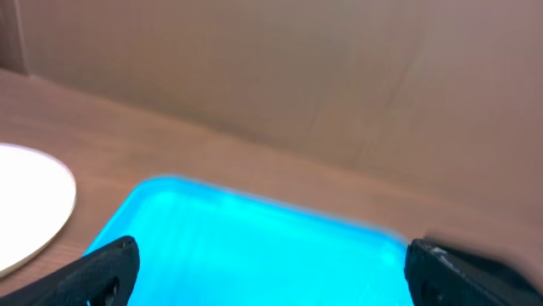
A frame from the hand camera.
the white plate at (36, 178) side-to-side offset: 268 millimeters to the left.
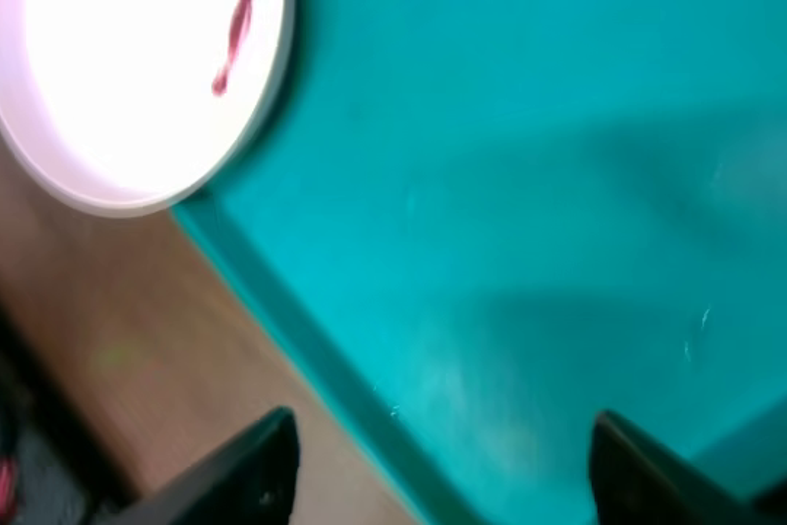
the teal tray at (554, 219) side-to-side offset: 43 millimeters to the right.
